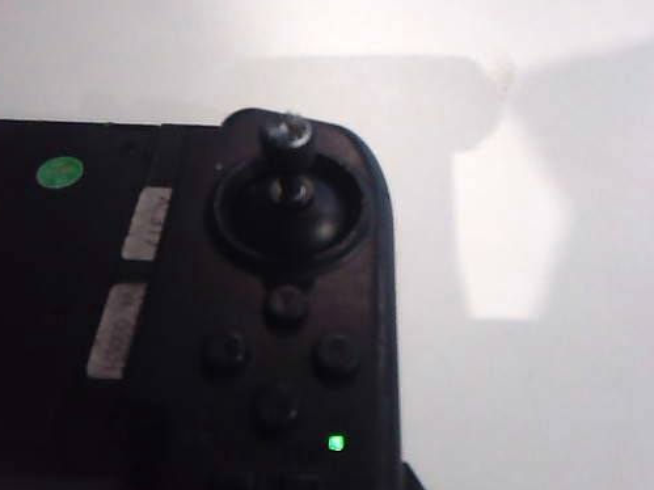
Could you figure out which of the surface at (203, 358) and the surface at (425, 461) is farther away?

the surface at (425, 461)

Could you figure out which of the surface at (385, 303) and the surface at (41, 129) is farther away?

the surface at (41, 129)

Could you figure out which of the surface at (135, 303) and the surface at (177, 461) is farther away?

the surface at (135, 303)

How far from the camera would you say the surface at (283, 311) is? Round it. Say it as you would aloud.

ten centimetres

